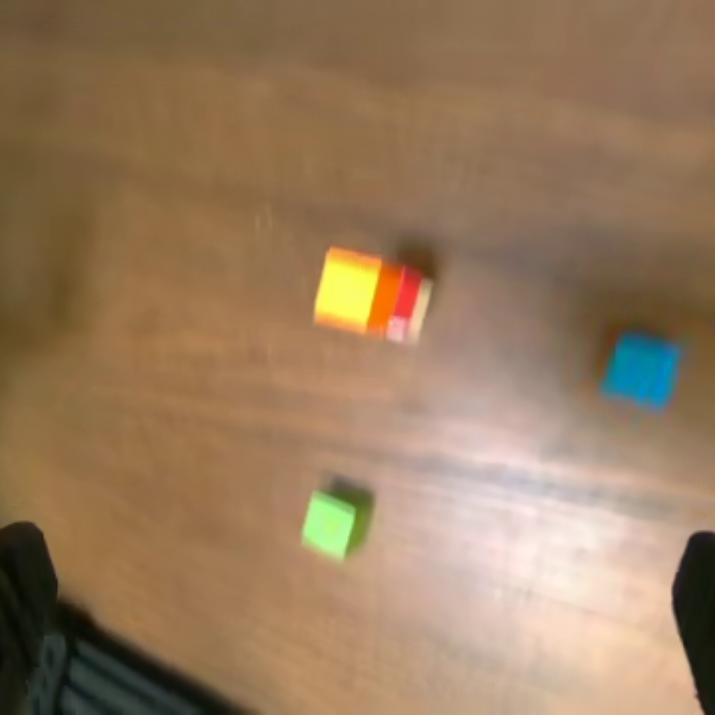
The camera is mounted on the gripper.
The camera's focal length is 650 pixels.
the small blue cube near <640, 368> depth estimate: 27.9 cm
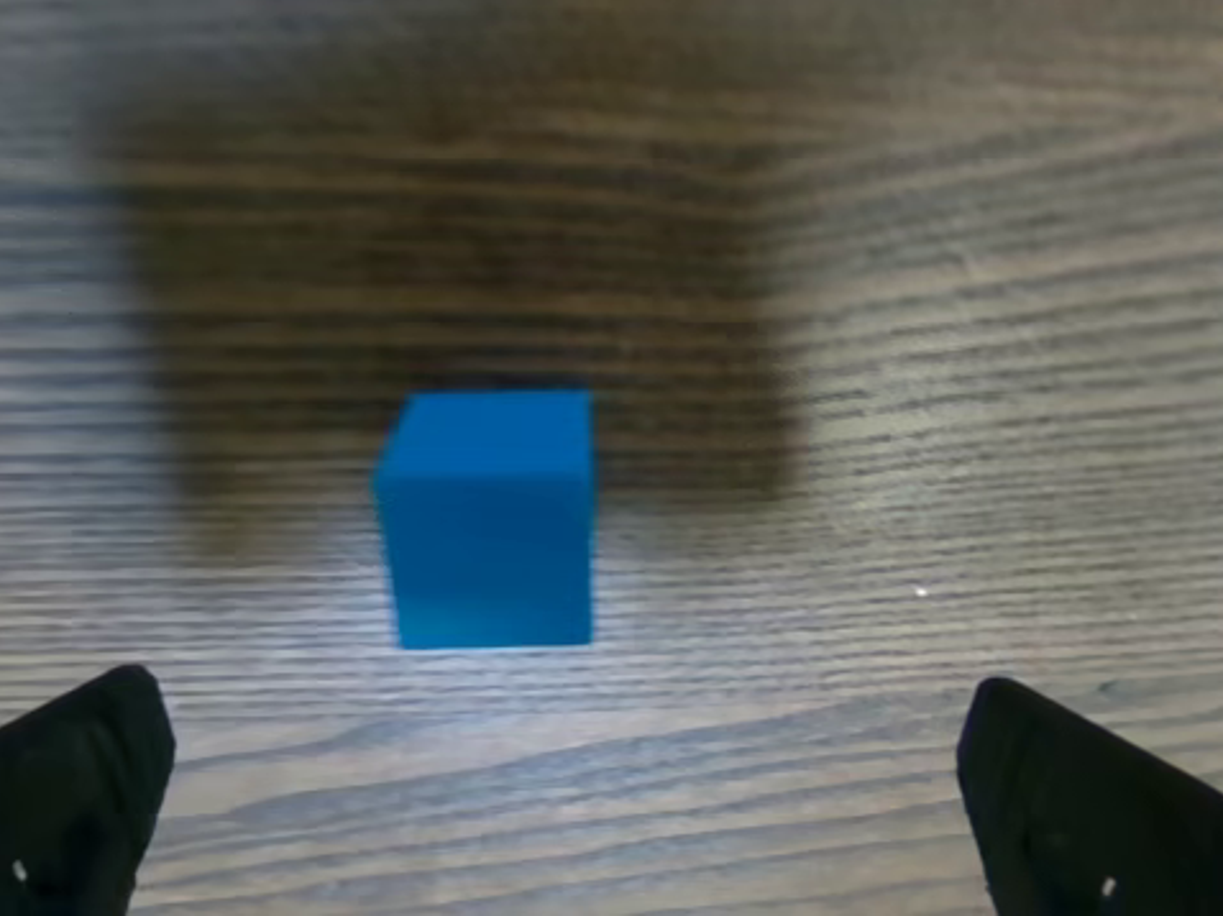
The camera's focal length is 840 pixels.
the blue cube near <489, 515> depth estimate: 9.9 cm
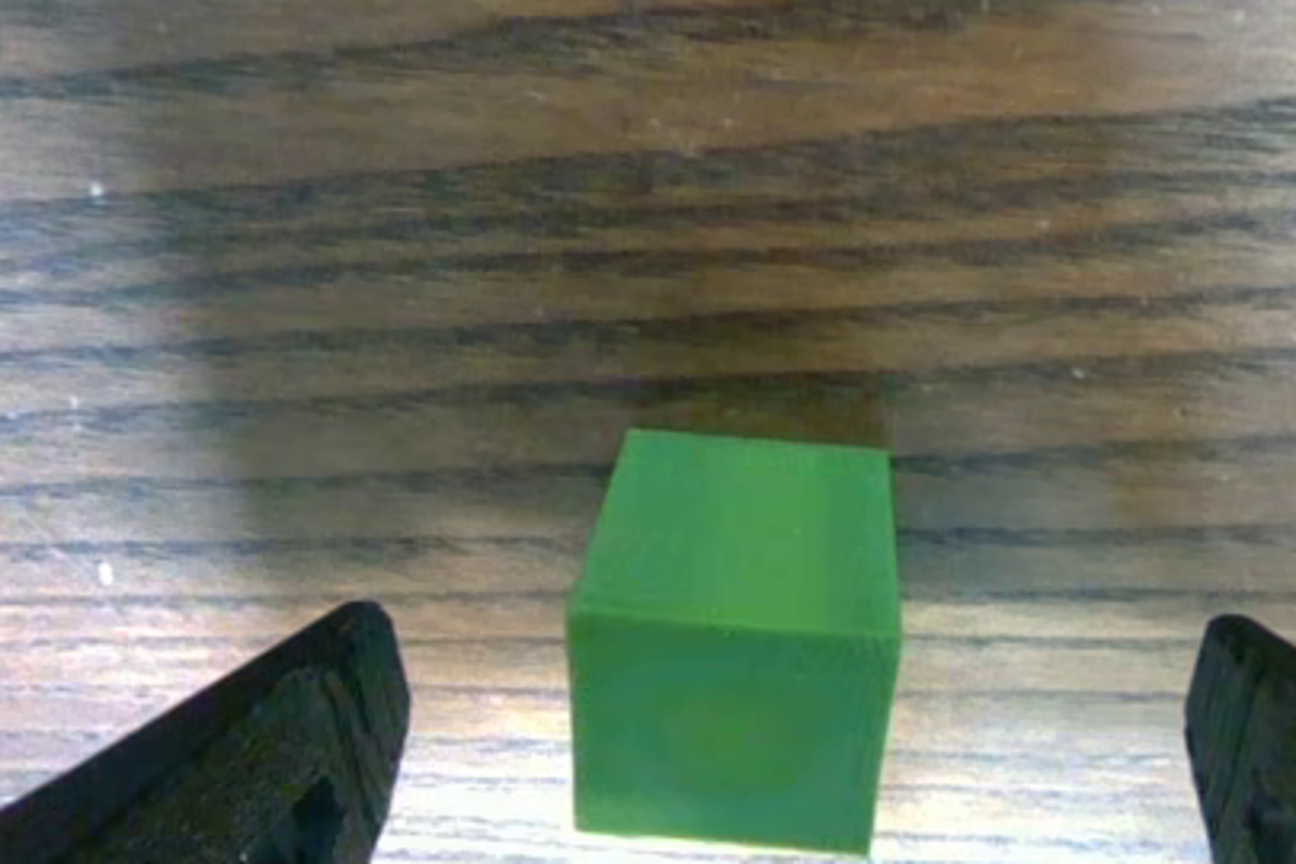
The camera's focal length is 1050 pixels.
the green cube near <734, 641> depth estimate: 8.0 cm
